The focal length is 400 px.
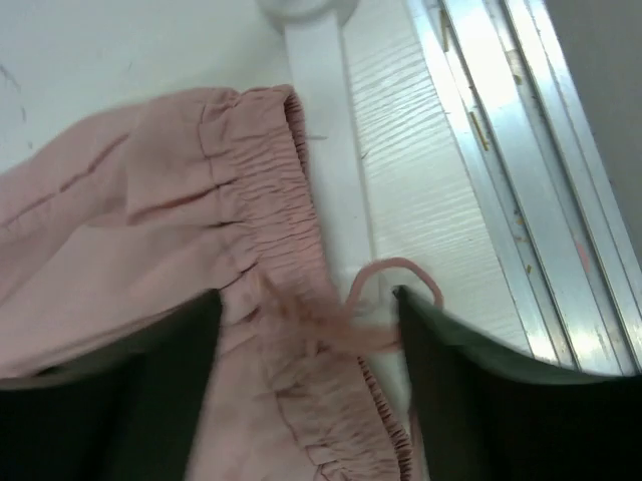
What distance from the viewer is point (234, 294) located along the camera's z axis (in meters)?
0.246

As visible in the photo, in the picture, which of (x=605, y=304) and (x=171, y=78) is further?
(x=171, y=78)

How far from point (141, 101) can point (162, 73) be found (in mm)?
23

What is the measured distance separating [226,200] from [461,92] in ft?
0.491

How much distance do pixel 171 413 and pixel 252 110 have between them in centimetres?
18.0

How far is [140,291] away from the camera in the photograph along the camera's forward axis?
25.5 centimetres

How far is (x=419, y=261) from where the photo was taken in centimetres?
23.2

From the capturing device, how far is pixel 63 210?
27.4cm

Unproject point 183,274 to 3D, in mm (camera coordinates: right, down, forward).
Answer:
(-89, 20, 253)

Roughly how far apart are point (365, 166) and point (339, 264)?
6.0 cm

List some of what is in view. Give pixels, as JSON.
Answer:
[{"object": "waistband", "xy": [291, 200]}]

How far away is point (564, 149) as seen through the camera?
8.50 inches

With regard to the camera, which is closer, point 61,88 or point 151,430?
point 151,430

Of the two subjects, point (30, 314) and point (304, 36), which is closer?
point (304, 36)

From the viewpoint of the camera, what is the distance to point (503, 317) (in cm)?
22.5

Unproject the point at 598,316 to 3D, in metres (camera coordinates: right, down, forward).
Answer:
(0.156, 0.041, 0.222)

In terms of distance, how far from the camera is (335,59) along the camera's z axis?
21.5cm

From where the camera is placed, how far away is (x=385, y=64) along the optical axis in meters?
0.221
